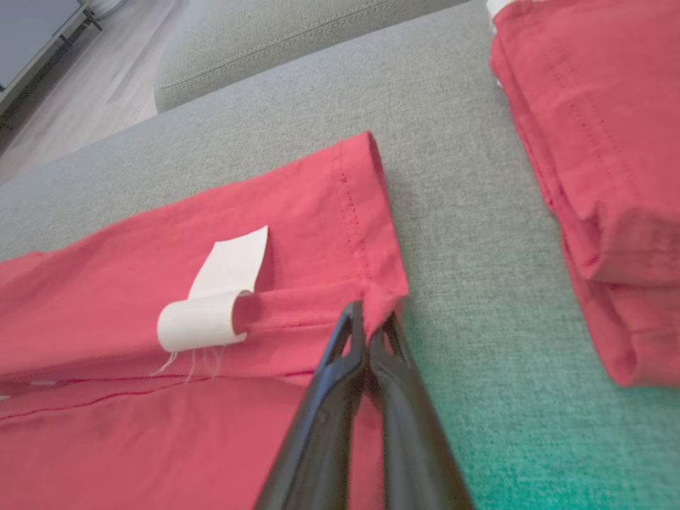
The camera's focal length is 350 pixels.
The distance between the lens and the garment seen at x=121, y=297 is 14.9 cm.
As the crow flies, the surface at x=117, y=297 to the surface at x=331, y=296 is 9.7 cm.
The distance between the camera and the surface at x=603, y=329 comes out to 8.9 cm.
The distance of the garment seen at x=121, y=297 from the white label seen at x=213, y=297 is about 5.9 cm.
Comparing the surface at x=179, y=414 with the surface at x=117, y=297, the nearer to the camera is the surface at x=179, y=414.
